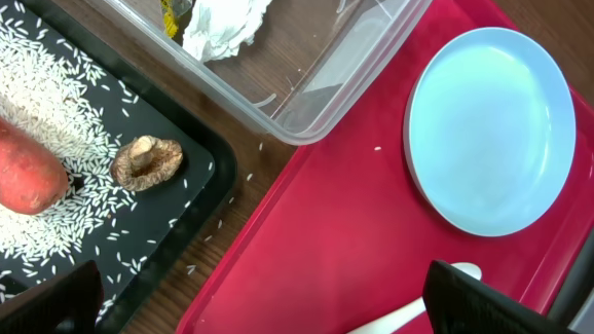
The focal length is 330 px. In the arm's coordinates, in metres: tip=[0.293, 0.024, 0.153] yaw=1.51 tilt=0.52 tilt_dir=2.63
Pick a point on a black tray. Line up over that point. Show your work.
Black tray: at (163, 118)
Spot straight below the gripper: (212, 206)
Error right in the image ≈ -0.035 m
Error up in the image ≈ 0.064 m
Image right, in the arm's axes = (cos(yaw), sin(yaw)) = (cos(1.51), sin(1.51)) = (0.061, 0.998)
Image up, in the arm's axes = (-sin(yaw), cos(yaw)) = (-0.998, 0.061)
Move = error right × image right + error up × image up = -0.035 × (0.061, 0.998) + 0.064 × (-0.998, 0.061) = (-0.066, -0.031) m
Target = tip + move = (0.293, 0.024) + (-0.066, -0.031) = (0.227, -0.007) m
Length of the move = √((-0.066)² + (-0.031)²) = 0.073 m
Already lined up (within 0.02 m)? 0.073 ≥ 0.02, so no
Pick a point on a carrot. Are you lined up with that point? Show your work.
Carrot: at (20, 171)
Spot straight below the gripper: (212, 206)
Error right in the image ≈ -0.111 m
Error up in the image ≈ 0.026 m
Image right, in the arm's axes = (cos(yaw), sin(yaw)) = (cos(1.51), sin(1.51)) = (0.061, 0.998)
Image up, in the arm's axes = (-sin(yaw), cos(yaw)) = (-0.998, 0.061)
Move = error right × image right + error up × image up = -0.111 × (0.061, 0.998) + 0.026 × (-0.998, 0.061) = (-0.033, -0.109) m
Target = tip + move = (0.293, 0.024) + (-0.033, -0.109) = (0.260, -0.085) m
Length of the move = √((-0.033)² + (-0.109)²) = 0.114 m
Lined up (within 0.02 m)? 0.114 ≥ 0.02, so no
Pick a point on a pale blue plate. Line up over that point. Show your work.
Pale blue plate: at (489, 135)
Spot straight below the gripper: (212, 206)
Error right in the image ≈ 0.261 m
Error up in the image ≈ 0.062 m
Image right, in the arm's axes = (cos(yaw), sin(yaw)) = (cos(1.51), sin(1.51)) = (0.061, 0.998)
Image up, in the arm's axes = (-sin(yaw), cos(yaw)) = (-0.998, 0.061)
Move = error right × image right + error up × image up = 0.261 × (0.061, 0.998) + 0.062 × (-0.998, 0.061) = (-0.046, 0.264) m
Target = tip + move = (0.293, 0.024) + (-0.046, 0.264) = (0.247, 0.288) m
Length of the move = √((-0.046)² + 0.264²) = 0.268 m
Already lined up (within 0.02 m)? 0.268 ≥ 0.02, so no
